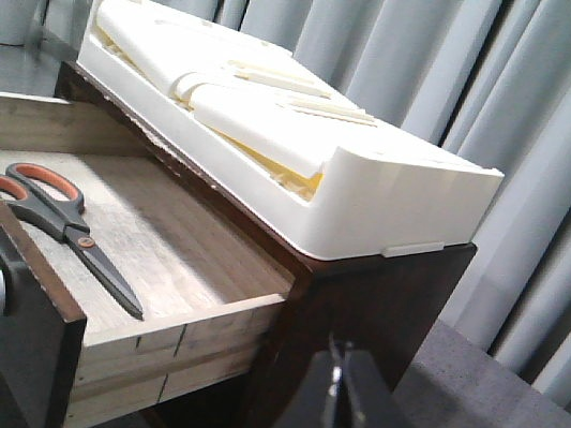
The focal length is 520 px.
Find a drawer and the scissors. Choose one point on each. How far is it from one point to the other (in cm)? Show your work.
Drawer: pixel (81, 364), depth ≈ 24.3 cm
Scissors: pixel (58, 217), depth ≈ 38.9 cm
Gap in the image plane ≈ 11.8 cm
Depth gap = 38.9 − 24.3 = 14.6 cm
Straight-line distance = √(gap in the image plane² + depth gap²) = √(11.8² + 14.6²) = 18.8 cm
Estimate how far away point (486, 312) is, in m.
0.77
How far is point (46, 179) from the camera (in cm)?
43.4
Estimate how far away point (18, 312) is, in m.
0.26
